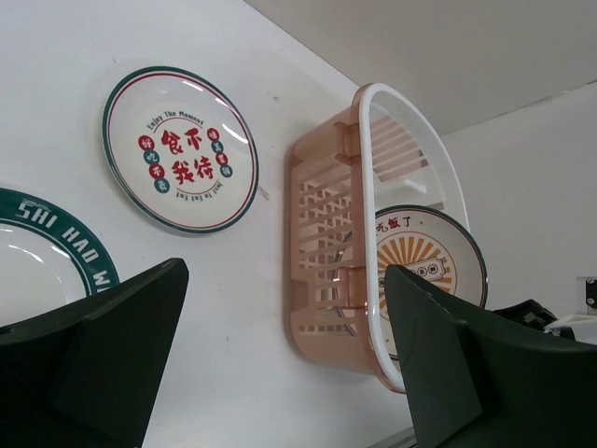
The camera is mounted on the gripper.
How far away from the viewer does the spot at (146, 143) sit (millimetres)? 407 millimetres
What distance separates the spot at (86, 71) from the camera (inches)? 14.7 inches
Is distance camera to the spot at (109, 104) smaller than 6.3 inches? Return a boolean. false
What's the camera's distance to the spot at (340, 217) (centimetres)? 44.9 centimetres
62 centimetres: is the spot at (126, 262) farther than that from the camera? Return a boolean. false
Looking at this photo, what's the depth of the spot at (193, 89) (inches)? 18.0 inches
